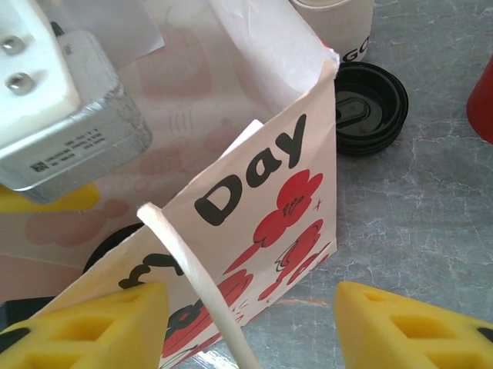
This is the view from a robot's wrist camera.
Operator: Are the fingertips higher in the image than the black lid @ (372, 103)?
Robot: no
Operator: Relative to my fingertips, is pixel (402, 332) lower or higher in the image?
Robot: lower
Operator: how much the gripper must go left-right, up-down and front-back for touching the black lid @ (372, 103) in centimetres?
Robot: 12.2 cm to the right, 1.2 cm up and 23.6 cm forward
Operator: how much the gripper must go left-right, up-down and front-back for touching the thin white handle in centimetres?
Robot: 2.4 cm to the left, 3.5 cm up and 0.8 cm back
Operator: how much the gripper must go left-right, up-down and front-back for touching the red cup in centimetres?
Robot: 21.1 cm to the right, 1.7 cm up and 20.9 cm forward
